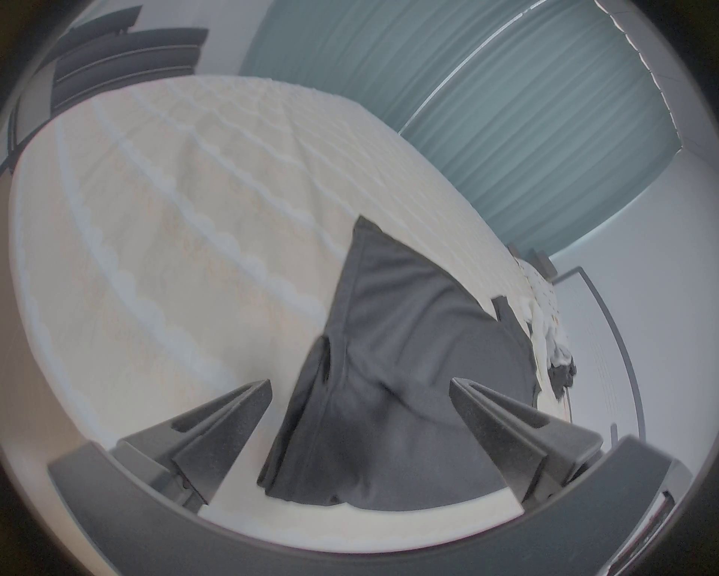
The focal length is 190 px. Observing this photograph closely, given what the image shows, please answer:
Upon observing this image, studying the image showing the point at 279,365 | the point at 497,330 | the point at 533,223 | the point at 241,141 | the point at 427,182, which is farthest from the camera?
the point at 533,223

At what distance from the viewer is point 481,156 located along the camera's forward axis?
1.088 meters

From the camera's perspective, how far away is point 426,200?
1.557ft

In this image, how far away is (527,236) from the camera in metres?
1.389

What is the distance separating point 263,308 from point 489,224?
1.849 meters

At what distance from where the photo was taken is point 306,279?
0.160 metres

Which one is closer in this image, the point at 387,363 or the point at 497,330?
the point at 387,363

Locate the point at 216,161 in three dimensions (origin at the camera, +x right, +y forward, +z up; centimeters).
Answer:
(-15.5, 15.8, 13.8)

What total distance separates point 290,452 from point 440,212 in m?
0.575

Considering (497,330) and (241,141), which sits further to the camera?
(497,330)

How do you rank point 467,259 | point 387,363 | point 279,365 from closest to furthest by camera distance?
point 279,365, point 387,363, point 467,259

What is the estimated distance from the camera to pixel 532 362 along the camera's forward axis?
0.404 m

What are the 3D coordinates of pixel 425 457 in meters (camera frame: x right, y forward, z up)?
(0.058, 0.132, -0.149)

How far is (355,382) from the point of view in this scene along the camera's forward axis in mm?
137

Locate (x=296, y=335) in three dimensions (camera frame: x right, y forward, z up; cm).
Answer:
(-4.5, 13.4, -3.4)

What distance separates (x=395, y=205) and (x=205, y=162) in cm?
29.6

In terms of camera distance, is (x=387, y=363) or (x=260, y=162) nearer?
(x=387, y=363)

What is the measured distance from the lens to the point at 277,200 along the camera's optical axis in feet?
0.598

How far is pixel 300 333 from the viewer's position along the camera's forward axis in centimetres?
13.7

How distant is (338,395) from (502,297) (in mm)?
518

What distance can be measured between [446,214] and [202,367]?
61.8 cm

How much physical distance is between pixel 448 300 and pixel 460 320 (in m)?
0.036

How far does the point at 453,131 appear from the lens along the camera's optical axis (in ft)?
3.397
